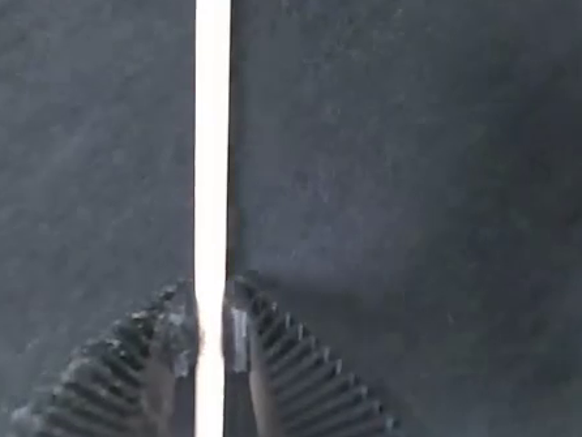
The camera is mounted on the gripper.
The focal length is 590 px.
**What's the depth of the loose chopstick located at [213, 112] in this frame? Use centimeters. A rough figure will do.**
11

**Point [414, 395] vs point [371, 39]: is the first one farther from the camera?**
yes

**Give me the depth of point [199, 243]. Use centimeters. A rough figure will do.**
12

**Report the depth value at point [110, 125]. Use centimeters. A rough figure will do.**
11

